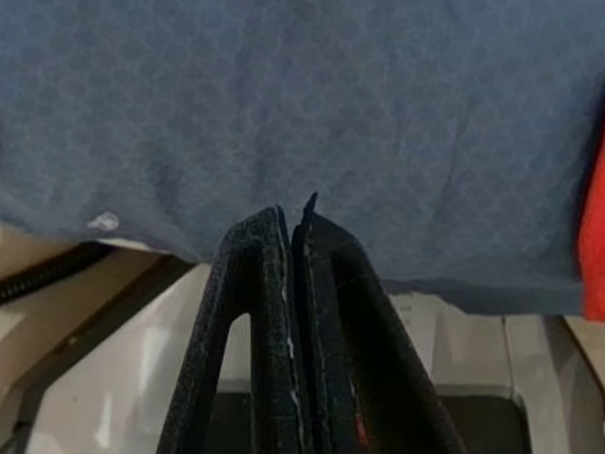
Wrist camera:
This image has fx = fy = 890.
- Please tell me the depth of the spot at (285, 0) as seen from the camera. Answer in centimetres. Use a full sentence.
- The spot at (285, 0) sits 24.6 cm from the camera.
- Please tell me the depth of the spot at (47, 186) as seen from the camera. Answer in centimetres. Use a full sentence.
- The spot at (47, 186) sits 29.9 cm from the camera.
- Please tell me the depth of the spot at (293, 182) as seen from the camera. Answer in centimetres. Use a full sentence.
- The spot at (293, 182) sits 29.8 cm from the camera.
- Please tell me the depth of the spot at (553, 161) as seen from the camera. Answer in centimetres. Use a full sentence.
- The spot at (553, 161) sits 29.5 cm from the camera.
